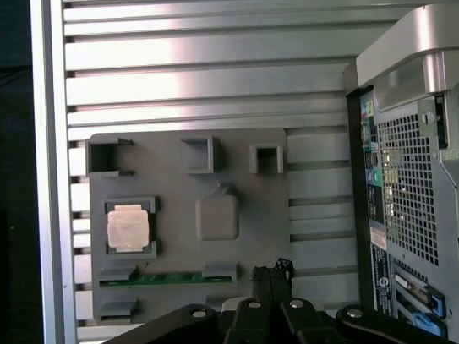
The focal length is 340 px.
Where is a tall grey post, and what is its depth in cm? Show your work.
Location: (217, 215)
Opposite edges: (217, 194), (217, 240)
Apparent size = 240 - 194 = 46 px
Actual size ≈ 3.1 cm
Distance from the camera = focal length * actual size / apparent size = 340 * 3.1 / 46 = 22.9 cm
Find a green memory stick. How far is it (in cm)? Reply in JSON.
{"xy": [166, 279], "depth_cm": 34.9}
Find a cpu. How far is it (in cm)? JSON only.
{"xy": [128, 226], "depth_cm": 35.1}
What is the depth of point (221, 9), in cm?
38.1
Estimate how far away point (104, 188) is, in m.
0.368
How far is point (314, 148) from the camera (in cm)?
37.9
